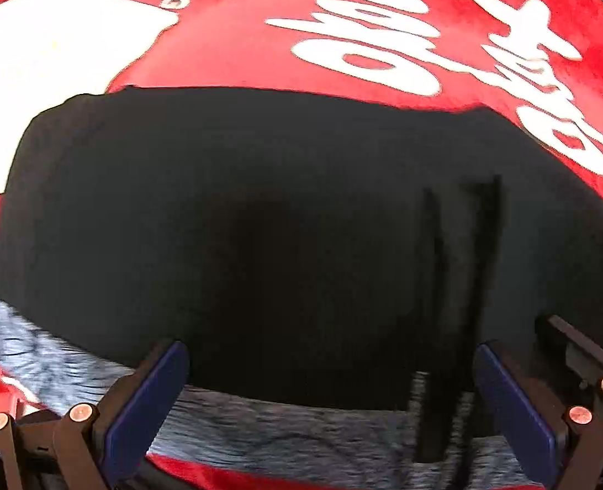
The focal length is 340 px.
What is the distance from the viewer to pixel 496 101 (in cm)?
23.9

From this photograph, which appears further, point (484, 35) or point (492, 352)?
point (484, 35)

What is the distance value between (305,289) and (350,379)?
4.0 centimetres

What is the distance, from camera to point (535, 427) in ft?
0.20

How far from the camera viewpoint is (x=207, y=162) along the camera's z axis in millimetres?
155

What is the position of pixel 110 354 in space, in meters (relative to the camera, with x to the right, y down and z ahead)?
(-0.080, 0.045, 0.120)

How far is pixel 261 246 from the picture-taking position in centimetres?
14.1

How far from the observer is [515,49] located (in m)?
0.32

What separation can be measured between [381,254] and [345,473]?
92 millimetres

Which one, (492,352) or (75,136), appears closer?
(492,352)

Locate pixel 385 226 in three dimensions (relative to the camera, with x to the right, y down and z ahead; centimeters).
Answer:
(3.7, -0.8, 14.5)

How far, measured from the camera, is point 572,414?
0.185ft

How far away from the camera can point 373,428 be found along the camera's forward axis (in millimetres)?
116

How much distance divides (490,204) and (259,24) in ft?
0.88

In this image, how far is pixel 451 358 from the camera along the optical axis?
0.414ft

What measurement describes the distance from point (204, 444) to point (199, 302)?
0.190ft

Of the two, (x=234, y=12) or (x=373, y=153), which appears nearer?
(x=373, y=153)

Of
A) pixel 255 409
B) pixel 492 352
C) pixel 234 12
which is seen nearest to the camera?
pixel 492 352

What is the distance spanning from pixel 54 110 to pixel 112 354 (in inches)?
6.94

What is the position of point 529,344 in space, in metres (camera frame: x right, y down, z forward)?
(0.105, 0.048, 0.128)

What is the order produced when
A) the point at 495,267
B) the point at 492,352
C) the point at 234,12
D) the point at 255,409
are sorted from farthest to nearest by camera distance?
the point at 234,12 > the point at 495,267 > the point at 255,409 > the point at 492,352

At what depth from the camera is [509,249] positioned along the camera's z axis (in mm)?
143

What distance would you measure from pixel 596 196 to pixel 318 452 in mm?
222
